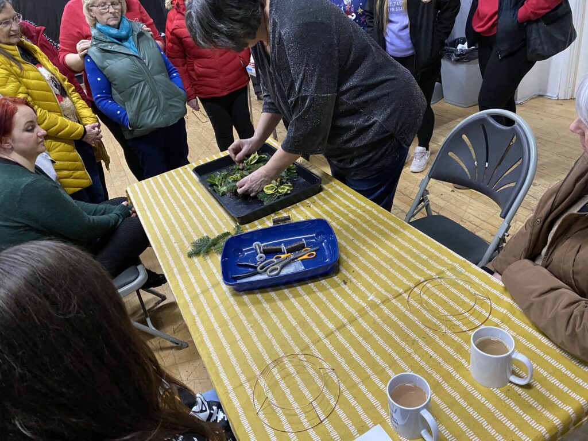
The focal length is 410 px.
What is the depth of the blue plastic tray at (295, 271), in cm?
125.3
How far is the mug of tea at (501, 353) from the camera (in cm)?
76.9
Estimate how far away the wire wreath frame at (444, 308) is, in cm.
96.9
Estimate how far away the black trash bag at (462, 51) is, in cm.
369.4
